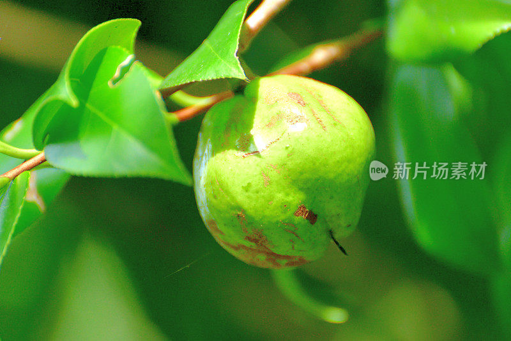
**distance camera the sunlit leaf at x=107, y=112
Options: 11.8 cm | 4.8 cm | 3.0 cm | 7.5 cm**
11.8 cm

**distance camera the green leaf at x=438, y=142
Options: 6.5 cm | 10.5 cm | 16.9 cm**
16.9 cm

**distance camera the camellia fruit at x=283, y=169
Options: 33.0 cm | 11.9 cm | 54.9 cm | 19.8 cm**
11.9 cm

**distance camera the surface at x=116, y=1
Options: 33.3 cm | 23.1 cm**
23.1 cm

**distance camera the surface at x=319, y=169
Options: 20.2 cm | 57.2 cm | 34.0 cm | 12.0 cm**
12.0 cm

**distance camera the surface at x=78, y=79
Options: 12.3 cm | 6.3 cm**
12.3 cm

